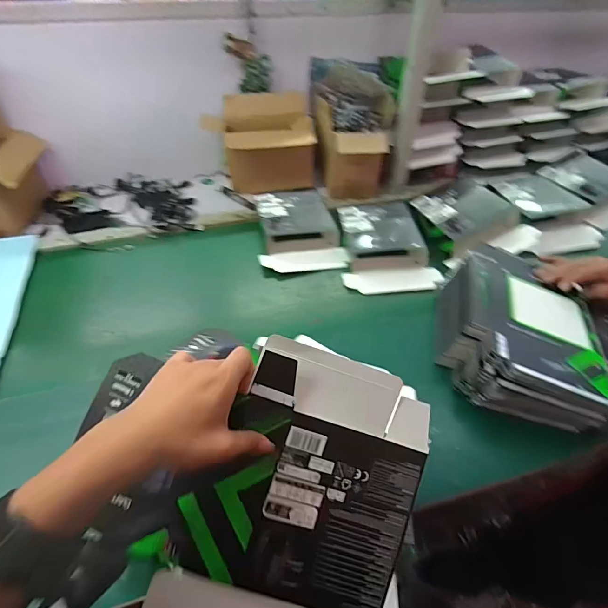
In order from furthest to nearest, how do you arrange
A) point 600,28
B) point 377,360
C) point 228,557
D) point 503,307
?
point 600,28 → point 377,360 → point 503,307 → point 228,557

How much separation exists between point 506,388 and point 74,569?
1.698 feet

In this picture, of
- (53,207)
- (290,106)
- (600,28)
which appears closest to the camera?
(53,207)

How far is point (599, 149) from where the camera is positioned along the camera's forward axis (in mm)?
1108

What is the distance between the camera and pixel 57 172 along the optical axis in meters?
1.059

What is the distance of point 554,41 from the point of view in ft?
4.992

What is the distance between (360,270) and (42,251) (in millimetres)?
697

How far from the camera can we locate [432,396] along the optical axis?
614 mm

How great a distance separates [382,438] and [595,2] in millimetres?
1839

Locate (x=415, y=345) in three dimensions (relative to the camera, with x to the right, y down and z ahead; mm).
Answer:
(196, 72, 647)

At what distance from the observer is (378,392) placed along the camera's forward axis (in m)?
0.395

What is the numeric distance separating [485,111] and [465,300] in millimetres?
699

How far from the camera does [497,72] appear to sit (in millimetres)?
983

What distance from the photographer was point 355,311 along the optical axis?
721mm

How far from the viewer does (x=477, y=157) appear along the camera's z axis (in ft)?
3.587

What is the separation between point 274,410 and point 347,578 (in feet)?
0.622

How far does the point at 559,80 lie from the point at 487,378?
3.636ft

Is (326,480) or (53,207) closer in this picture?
(326,480)

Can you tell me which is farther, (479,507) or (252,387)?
(479,507)

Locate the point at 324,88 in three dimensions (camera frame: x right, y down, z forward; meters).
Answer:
(0.056, -0.575, 0.994)

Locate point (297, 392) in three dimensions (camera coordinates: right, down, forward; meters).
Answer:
(-0.006, 0.090, 0.379)

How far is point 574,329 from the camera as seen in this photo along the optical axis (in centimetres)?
60.0
